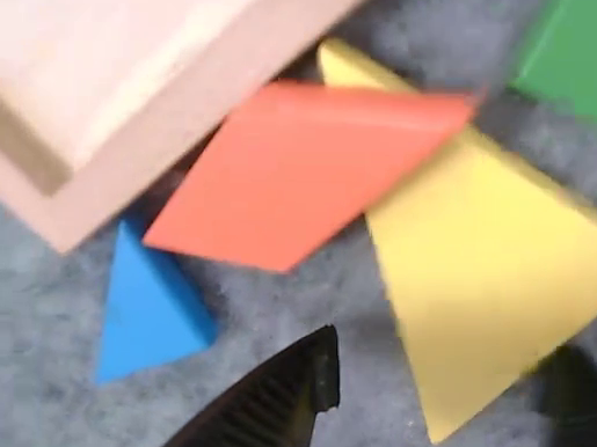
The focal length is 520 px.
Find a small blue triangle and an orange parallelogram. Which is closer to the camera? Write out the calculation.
Small blue triangle: pixel (145, 310), depth ≈ 12.0 cm
Orange parallelogram: pixel (303, 171), depth ≈ 9.3 cm
Comparison: 9.3 < 12.0
Answer: orange parallelogram
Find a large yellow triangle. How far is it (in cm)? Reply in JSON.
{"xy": [499, 276], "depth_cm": 10.4}
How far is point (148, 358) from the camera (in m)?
0.127
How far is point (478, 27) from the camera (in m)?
0.090
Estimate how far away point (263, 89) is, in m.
0.091
